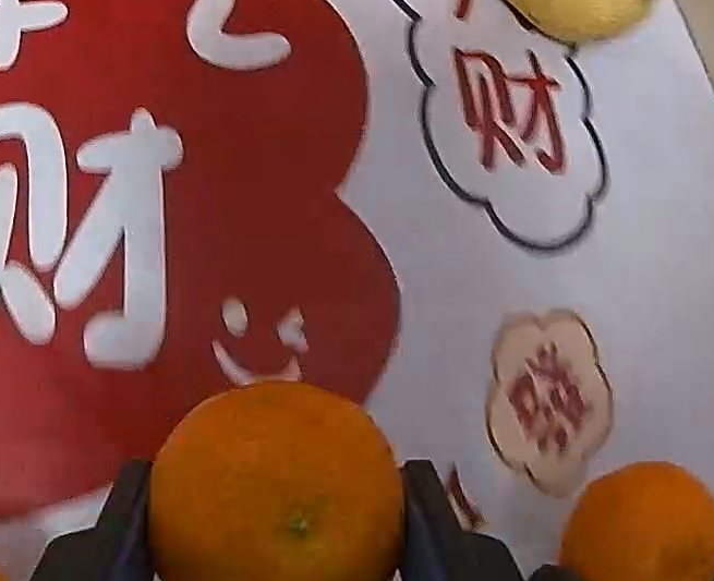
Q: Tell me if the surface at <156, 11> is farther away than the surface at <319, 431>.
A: yes
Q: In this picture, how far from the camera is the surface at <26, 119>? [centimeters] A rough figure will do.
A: around 17 cm
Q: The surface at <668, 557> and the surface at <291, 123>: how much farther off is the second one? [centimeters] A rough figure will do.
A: around 6 cm
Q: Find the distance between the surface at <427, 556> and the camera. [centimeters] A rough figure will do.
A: around 9 cm
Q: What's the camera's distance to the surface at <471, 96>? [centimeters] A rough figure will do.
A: around 22 cm
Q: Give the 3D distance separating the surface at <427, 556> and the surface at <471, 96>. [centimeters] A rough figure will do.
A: around 17 cm
